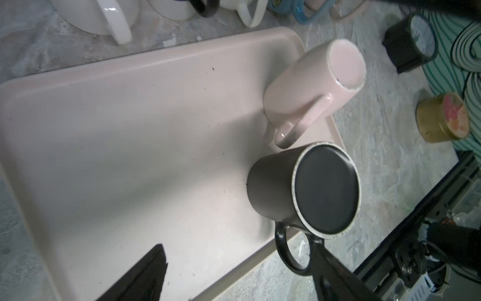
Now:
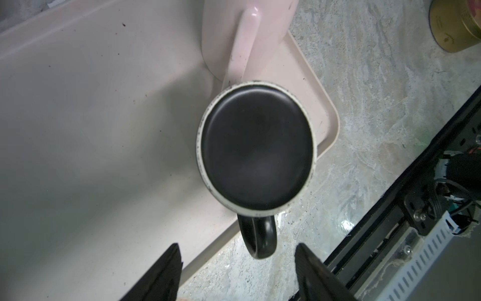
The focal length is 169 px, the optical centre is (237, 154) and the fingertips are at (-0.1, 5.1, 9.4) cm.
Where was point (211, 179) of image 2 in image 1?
[297, 203]
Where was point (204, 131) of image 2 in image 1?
[298, 169]
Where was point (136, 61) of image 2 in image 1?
[216, 96]
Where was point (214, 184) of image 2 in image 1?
[298, 207]
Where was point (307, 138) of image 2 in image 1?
[355, 188]
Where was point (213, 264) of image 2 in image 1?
[243, 280]
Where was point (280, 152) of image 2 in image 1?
[338, 194]
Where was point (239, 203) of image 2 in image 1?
[310, 224]
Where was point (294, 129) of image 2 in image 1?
[348, 180]
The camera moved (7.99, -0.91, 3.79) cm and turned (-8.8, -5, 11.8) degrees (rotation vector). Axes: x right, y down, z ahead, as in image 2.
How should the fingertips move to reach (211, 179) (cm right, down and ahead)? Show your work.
Match in image 1: (297, 203)
Lens distortion: small
Corrected for the turn = (297, 203) rotated by (8.8, 5, -11.8) degrees = (319, 163)
Shift in x = 319 - 211 = 108 px
Pixels from centre = 319 - 237 = 82 px
Depth = (focal length * move right - pixels from centre * move ahead) / shift = (169 * 7.99 - 82 * 3.79) / 108 = (1350.31 - 310.78) / 108 = 1039.53 / 108 = 9.6 cm
Right of the camera = (x - centre x) * depth / focal length = (211 - 237) * 9.6 / 169 = -1.5 cm
Down from the camera = (y - centre y) * depth / focal length = (179 - 154) * 9.6 / 169 = 1.4 cm
Offset = (right, down, depth) - fingertips = (-1.5, 1.4, 9.6) - (-0.1, 5.1, 9.4) = (-1.4, -3.7, 0.2) cm
Is that point where the fingertips would close? no
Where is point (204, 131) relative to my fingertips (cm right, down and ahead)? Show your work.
Match in image 1: (298, 169)
Lens distortion: small
Corrected for the turn = (298, 169) rotated by (8.8, 5, -11.8) degrees = (315, 128)
Shift in x = 315 - 204 = 111 px
Pixels from centre = 315 - 237 = 78 px
Depth = (focal length * move right - pixels from centre * move ahead) / shift = (169 * 7.99 - 78 * 3.79) / 111 = (1350.31 - 295.62) / 111 = 1054.69 / 111 = 9.5 cm
Right of the camera = (x - centre x) * depth / focal length = (204 - 237) * 9.5 / 169 = -1.9 cm
Down from the camera = (y - centre y) * depth / focal length = (131 - 154) * 9.5 / 169 = -1.3 cm
Offset = (right, down, depth) - fingertips = (-1.9, -1.3, 9.5) - (-0.1, 5.1, 9.4) = (-1.8, -6.4, 0.1) cm
Is that point where the fingertips would close? no
